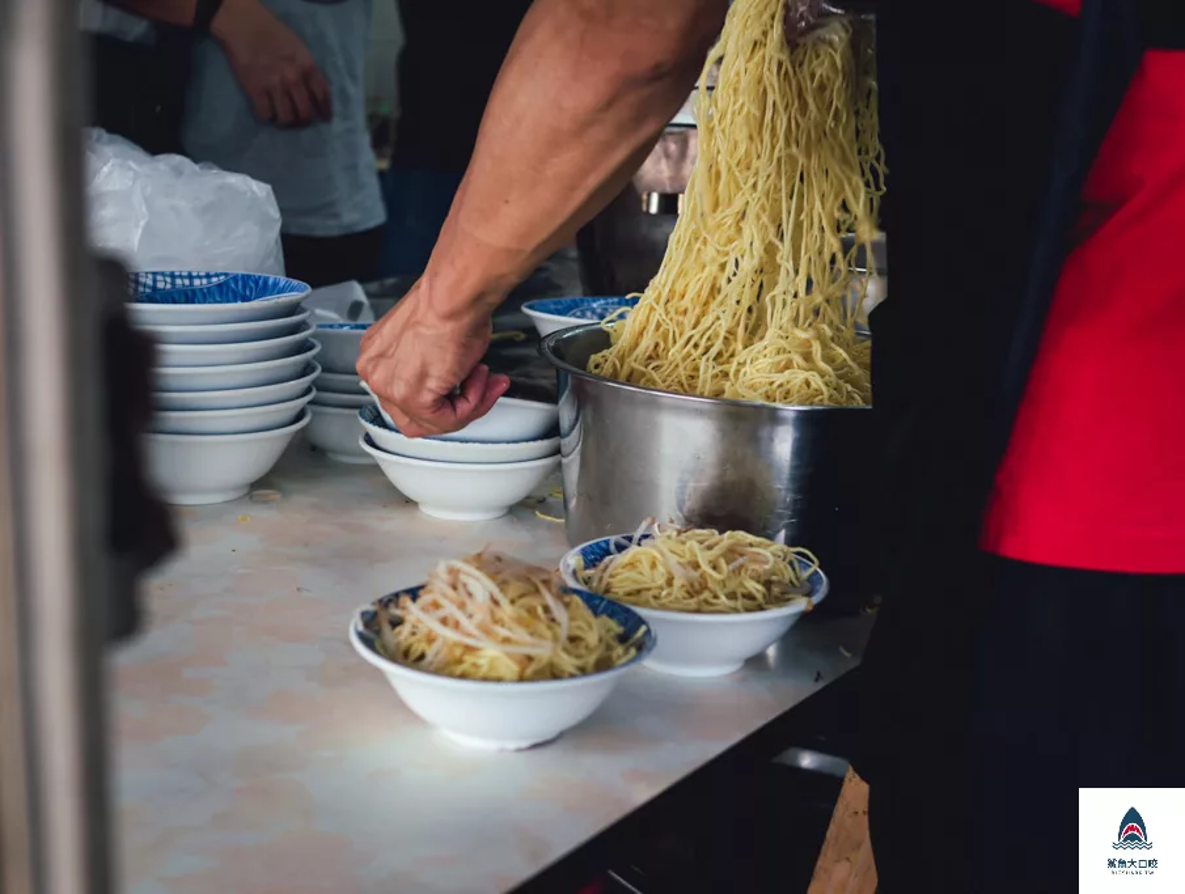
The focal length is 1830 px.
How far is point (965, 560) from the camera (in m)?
1.083
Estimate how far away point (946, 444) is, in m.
1.077
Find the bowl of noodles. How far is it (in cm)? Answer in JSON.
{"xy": [499, 649], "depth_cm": 102.7}
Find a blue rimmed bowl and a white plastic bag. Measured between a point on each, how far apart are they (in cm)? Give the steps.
Blue rimmed bowl: pixel (502, 699), depth ≈ 102.1 cm
White plastic bag: pixel (178, 211), depth ≈ 165.9 cm
Difference in the image plane ≈ 48.2 cm
Depth difference = 165.9 - 102.1 = 63.8 cm
Distance = √(difference in the image plane² + depth difference²) = √(48.2² + 63.8²) = 80.0 cm
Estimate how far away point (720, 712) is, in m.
1.141
